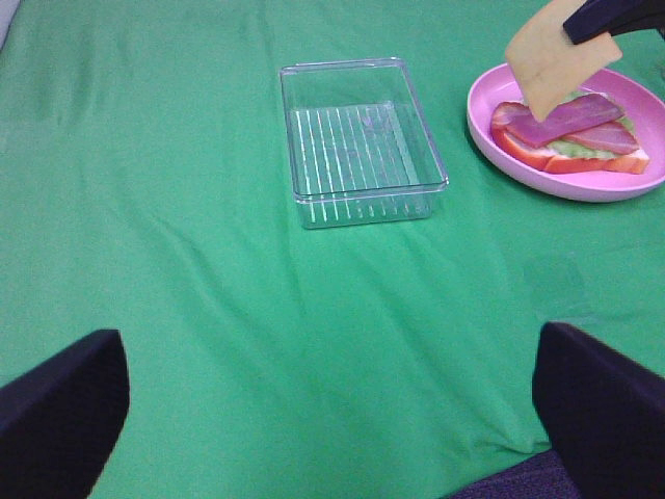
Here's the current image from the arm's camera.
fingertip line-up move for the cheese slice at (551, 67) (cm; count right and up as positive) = [18, 5]
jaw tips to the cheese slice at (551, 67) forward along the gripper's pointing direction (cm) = 32
